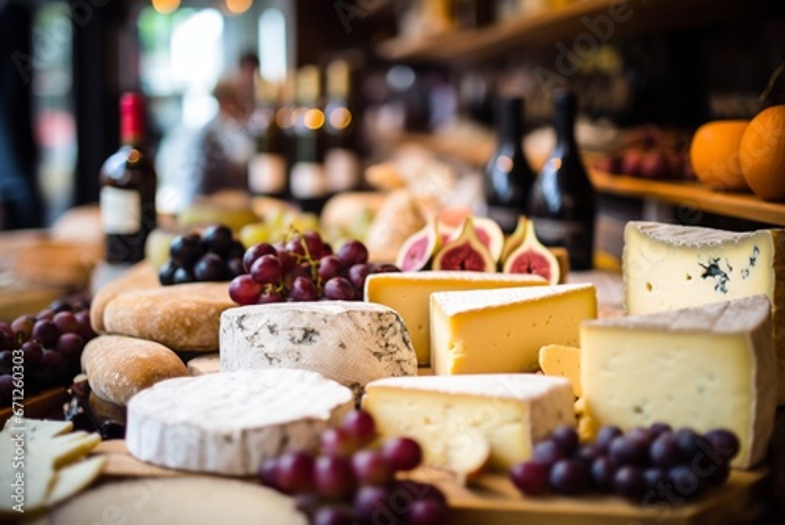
How long would the wine bottle at [565, 192] be if I held it up to a ruler? No need to be exact.
0.3 meters
Quick one: is the orange fruit at [718, 154] under 0.17 meters wide? Yes or no?
yes
What is the direct line distance between the orange fruit at [718, 154] and the wine bottle at [565, 192]? No need to be exact.
0.4 meters
